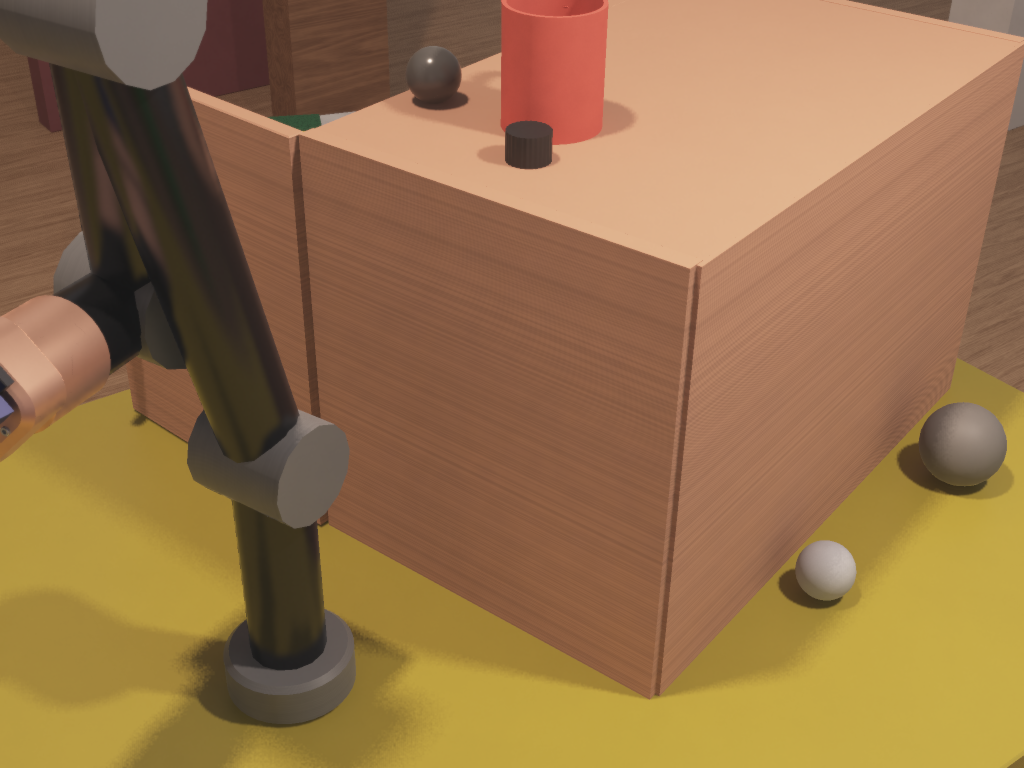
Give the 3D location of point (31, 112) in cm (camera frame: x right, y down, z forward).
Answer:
(-134.9, -76.2, 377.7)

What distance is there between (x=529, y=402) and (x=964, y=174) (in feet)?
1.458

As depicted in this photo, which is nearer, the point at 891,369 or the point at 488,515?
the point at 488,515

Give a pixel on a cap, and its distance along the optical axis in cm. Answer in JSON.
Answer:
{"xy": [528, 145], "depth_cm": 85.5}

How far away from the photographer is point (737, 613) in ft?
3.297

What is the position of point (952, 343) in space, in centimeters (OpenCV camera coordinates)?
(40.1, -3.7, 122.6)

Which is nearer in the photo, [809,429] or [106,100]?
[106,100]

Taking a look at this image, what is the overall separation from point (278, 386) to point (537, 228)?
7.10 inches

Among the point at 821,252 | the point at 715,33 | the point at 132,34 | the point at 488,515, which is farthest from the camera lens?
the point at 715,33

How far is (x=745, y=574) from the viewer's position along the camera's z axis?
98.9 centimetres

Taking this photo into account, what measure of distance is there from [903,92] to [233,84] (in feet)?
10.454

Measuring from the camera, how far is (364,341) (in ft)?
3.145

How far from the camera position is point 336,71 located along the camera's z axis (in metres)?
3.446

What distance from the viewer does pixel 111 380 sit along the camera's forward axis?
2606 millimetres

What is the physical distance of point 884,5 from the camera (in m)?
4.725

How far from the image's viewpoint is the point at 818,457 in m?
1.031

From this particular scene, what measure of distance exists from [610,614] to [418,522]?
0.572 feet

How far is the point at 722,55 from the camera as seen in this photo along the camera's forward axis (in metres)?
1.055
